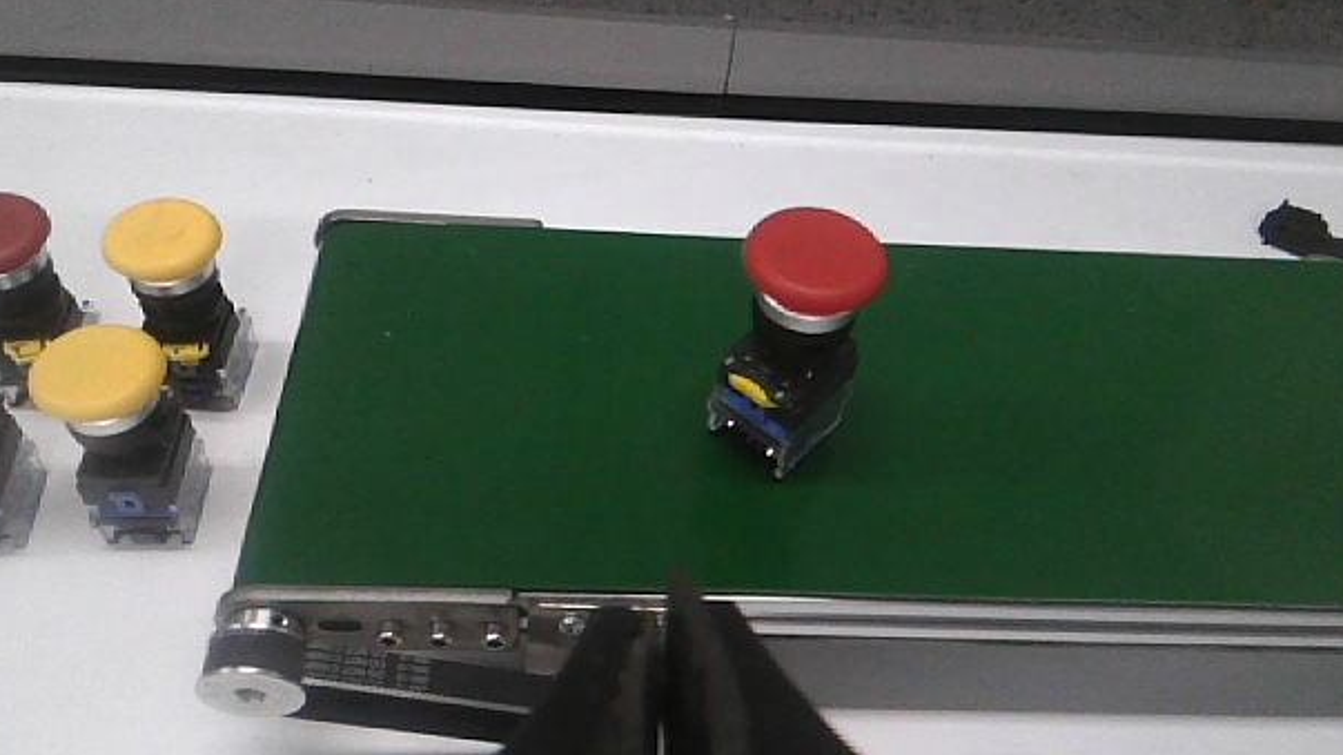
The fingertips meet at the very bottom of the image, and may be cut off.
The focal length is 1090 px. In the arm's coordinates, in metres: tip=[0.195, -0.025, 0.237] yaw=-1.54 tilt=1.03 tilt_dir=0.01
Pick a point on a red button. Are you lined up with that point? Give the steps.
Red button: at (814, 259)
Going straight down, the gripper lands: below the image
Gap right in the image ≈ 0.048 m
Gap up in the image ≈ 0.176 m
Image right, in the arm's axes = (cos(yaw), sin(yaw)) = (cos(-1.54), sin(-1.54)) = (0.031, -1.000)
Image up, in the arm's axes = (-sin(yaw), cos(yaw)) = (1.000, 0.031)
Move = gap right × image right + gap up × image up = 0.048 × (0.031, -1.000) + 0.176 × (1.000, 0.031) = (0.177, -0.043) m
Goal = tip + move = (0.195, -0.025) + (0.177, -0.043) = (0.372, -0.068) m
Distance to move = √(0.177² + (-0.043)²) = 0.182 m
Lined up (within 0.02 m)? 0.182 ≥ 0.02, so no
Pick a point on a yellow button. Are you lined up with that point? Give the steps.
Yellow button: at (163, 239)
Going straight down, the gripper lands: below the image
Gap right in the image ≈ -0.157 m
Gap up in the image ≈ 0.235 m
Image right, in the arm's axes = (cos(yaw), sin(yaw)) = (cos(-1.54), sin(-1.54)) = (0.031, -1.000)
Image up, in the arm's axes = (-sin(yaw), cos(yaw)) = (1.000, 0.031)
Move = gap right × image right + gap up × image up = -0.157 × (0.031, -1.000) + 0.235 × (1.000, 0.031) = (0.230, 0.164) m
Goal = tip + move = (0.195, -0.025) + (0.230, 0.164) = (0.425, 0.139) m
Distance to move = √(0.230² + 0.164²) = 0.282 m
Lined up (within 0.02 m)? 0.282 ≥ 0.02, so no
